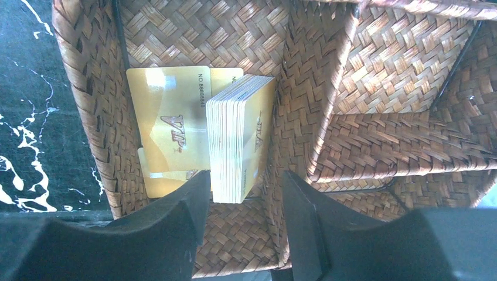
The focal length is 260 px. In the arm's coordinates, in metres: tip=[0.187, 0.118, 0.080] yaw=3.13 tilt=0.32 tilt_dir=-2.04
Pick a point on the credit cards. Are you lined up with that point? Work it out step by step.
Credit cards: at (237, 140)
Spot straight below the gripper: (232, 153)
Error right in the picture ≈ 0.004 m
Error up in the picture ≈ 0.009 m
Picture right, in the arm's axes = (cos(yaw), sin(yaw)) = (cos(3.13), sin(3.13)) = (-1.000, 0.012)
Picture up, in the arm's axes = (-sin(yaw), cos(yaw)) = (-0.012, -1.000)
Move = error right · picture right + error up · picture up = 0.004 · (-1.000, 0.012) + 0.009 · (-0.012, -1.000) = (-0.004, -0.009) m
New position = tip + move = (0.187, 0.118) + (-0.004, -0.009) = (0.183, 0.109) m
Distance to move = √((-0.004)² + (-0.009)²) = 0.010 m
Lined up (within 0.02 m)? 0.010 < 0.02, so yes
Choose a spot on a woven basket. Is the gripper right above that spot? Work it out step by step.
Woven basket: at (375, 88)
Spot straight below the gripper: (232, 153)
Error right in the picture ≈ 0.128 m
Error up in the picture ≈ 0.018 m
Picture right, in the arm's axes = (cos(yaw), sin(yaw)) = (cos(3.13), sin(3.13)) = (-1.000, 0.012)
Picture up, in the arm's axes = (-sin(yaw), cos(yaw)) = (-0.012, -1.000)
Move = error right · picture right + error up · picture up = 0.128 · (-1.000, 0.012) + 0.018 · (-0.012, -1.000) = (-0.128, -0.016) m
New position = tip + move = (0.187, 0.118) + (-0.128, -0.016) = (0.059, 0.102) m
Distance to move = √((-0.128)² + (-0.016)²) = 0.129 m
Lined up (within 0.02 m)? 0.129 ≥ 0.02, so no
